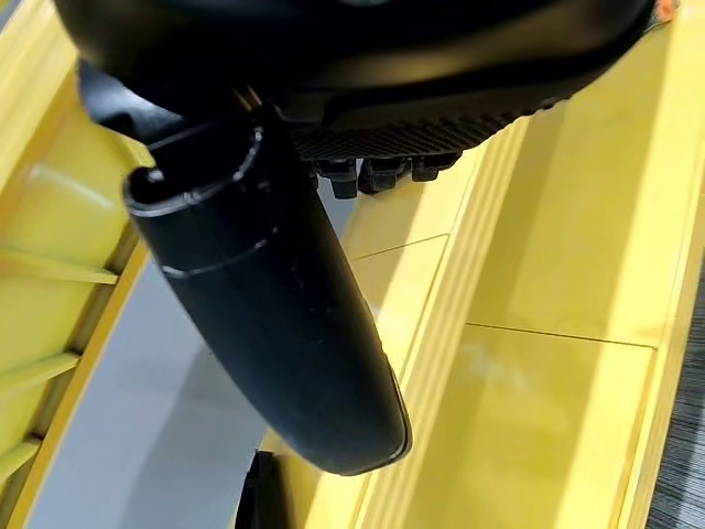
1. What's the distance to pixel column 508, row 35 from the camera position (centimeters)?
Somewhere near 4.6 cm.
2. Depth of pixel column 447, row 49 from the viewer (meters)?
I'd estimate 0.048 m.
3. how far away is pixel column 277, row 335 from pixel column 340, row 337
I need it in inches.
Roughly 0.5 in.
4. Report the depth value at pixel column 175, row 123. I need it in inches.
Roughly 1.9 in from the viewpoint.
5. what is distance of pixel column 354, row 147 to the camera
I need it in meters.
Roughly 0.076 m.
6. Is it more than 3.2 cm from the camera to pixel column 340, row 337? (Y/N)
Y
